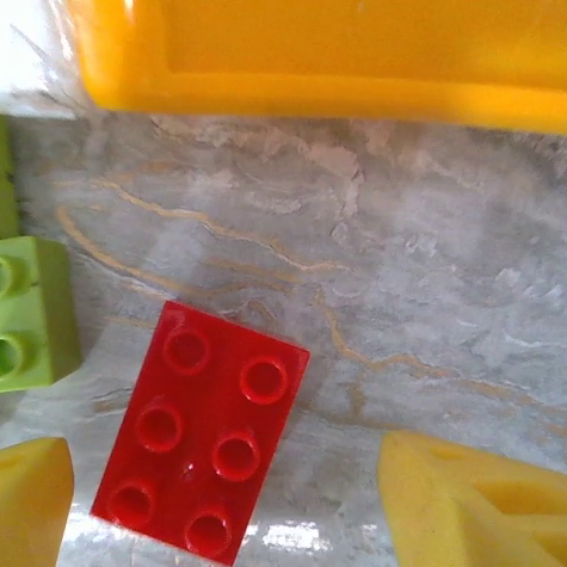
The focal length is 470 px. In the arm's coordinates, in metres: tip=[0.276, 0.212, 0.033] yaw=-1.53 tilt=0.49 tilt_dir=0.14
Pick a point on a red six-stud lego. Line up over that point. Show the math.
Red six-stud lego: pixel (201, 430)
Where the gripper would land: (225, 457)
Error right in the picture ≈ -0.006 m
Error up in the picture ≈ 0.004 m
Picture right, in the arm's axes = (cos(yaw), sin(yaw)) = (cos(-1.53), sin(-1.53)) = (0.041, -0.999)
Picture up, in the arm's axes = (-sin(yaw), cos(yaw)) = (0.999, 0.041)
Move = error right × picture right + error up × picture up = -0.006 × (0.041, -0.999) + 0.004 × (0.999, 0.041) = (0.004, 0.006) m
Goal = tip + move = (0.276, 0.212) + (0.004, 0.006) = (0.280, 0.218) m
Distance to move = √(0.004² + 0.006²) = 0.007 m
Already lined up (within 0.02 m)? 0.007 < 0.02, so yes
